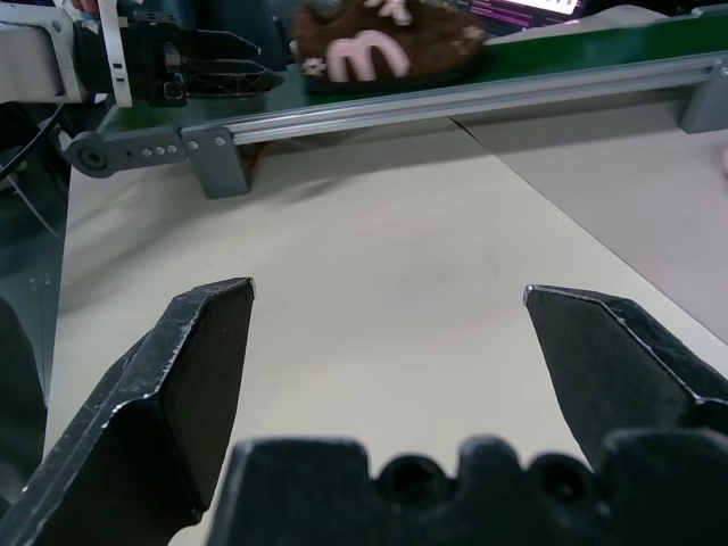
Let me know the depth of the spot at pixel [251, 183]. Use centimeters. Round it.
approximately 43 cm
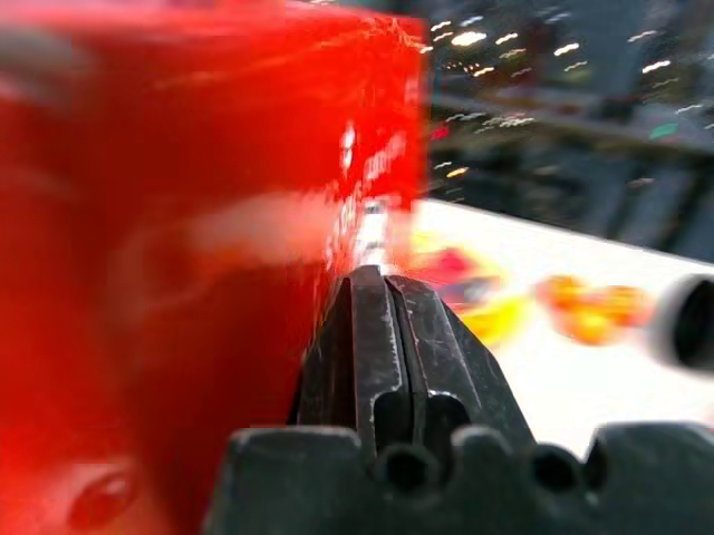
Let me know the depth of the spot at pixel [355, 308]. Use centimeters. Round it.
approximately 8 cm
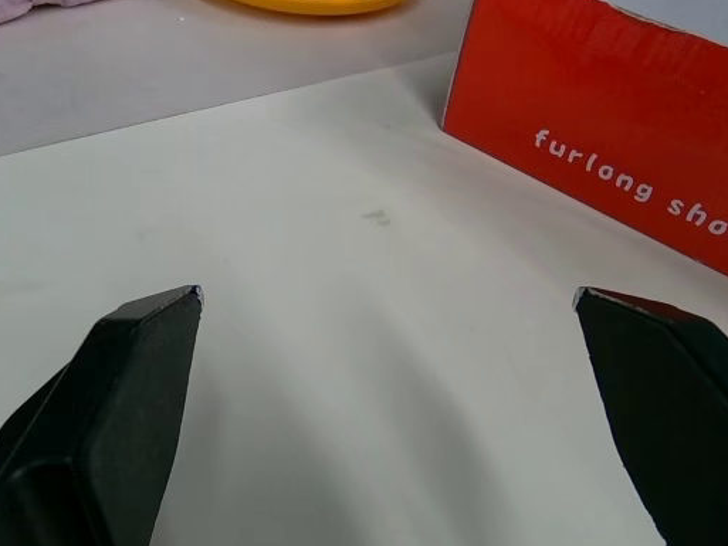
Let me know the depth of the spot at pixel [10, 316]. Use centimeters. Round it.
approximately 18 cm
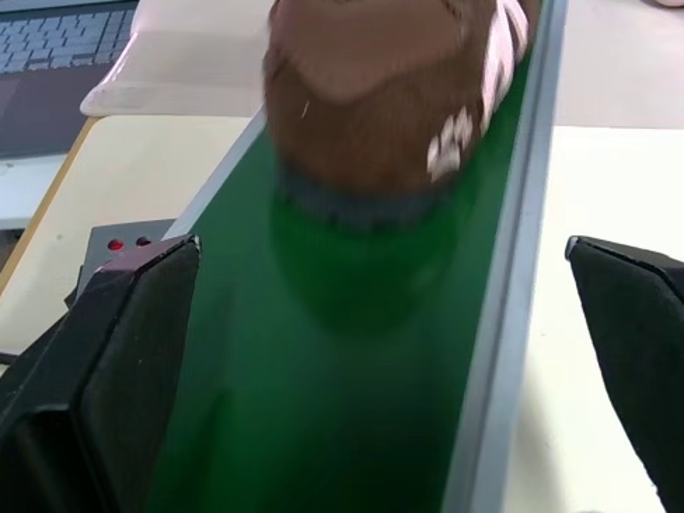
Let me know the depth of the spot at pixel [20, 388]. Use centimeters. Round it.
approximately 6 cm
